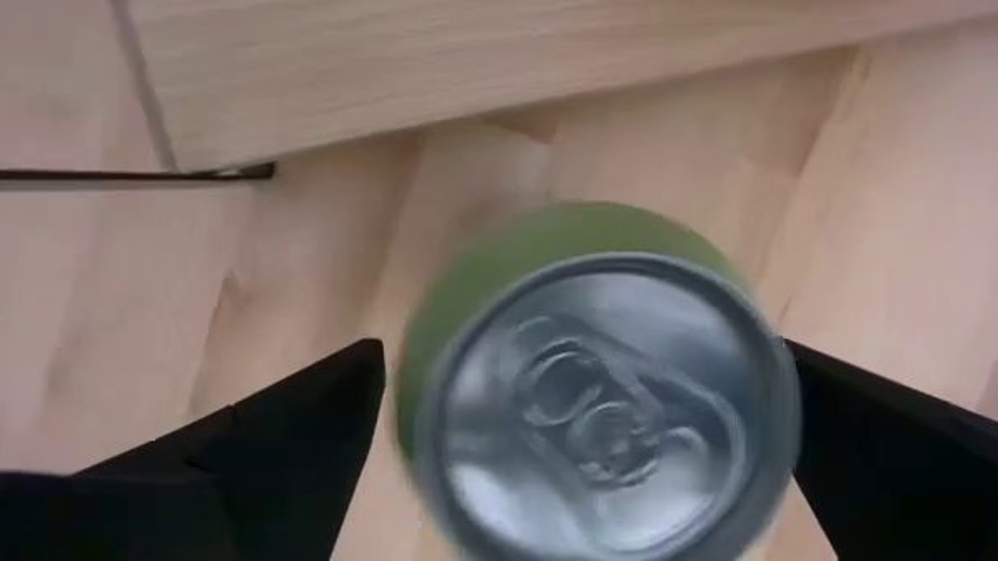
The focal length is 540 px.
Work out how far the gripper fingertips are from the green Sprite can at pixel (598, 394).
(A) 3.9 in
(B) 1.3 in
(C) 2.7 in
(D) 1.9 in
(B)
